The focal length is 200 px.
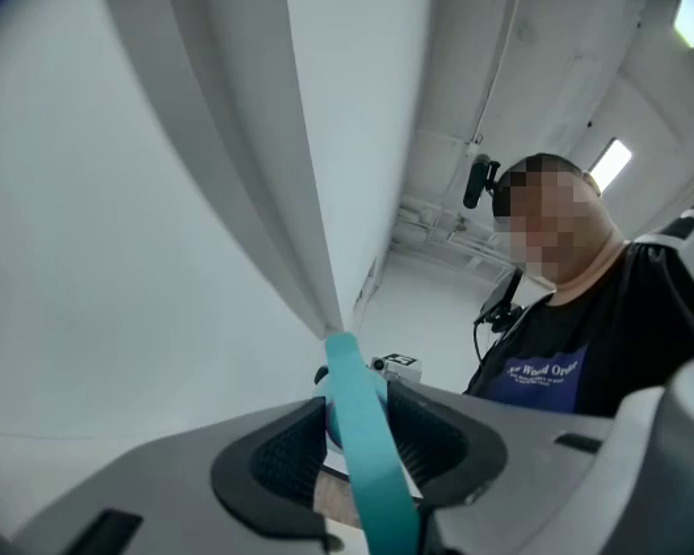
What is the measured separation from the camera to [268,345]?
0.812 meters

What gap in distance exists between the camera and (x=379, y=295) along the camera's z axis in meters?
2.641

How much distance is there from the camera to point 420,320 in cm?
245.2

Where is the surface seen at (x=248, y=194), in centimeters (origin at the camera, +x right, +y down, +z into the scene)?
(-24.5, -20.8, 45.0)

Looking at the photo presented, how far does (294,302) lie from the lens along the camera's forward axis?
937 mm

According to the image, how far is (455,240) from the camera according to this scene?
2416mm

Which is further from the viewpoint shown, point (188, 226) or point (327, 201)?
point (327, 201)

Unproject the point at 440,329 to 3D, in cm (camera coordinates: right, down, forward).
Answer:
(121.9, 68.4, 238.7)

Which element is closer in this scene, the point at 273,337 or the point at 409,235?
the point at 273,337

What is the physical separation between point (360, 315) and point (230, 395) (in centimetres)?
181.0

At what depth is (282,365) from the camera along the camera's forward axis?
1040 millimetres

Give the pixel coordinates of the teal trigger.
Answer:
[360,450]

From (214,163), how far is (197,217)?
4.46 inches

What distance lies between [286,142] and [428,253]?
9.499ft

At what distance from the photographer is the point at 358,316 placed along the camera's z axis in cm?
226.5

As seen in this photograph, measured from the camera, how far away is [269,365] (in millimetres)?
870

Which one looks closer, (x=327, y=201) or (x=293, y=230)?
(x=327, y=201)

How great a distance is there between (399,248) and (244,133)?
277.6cm
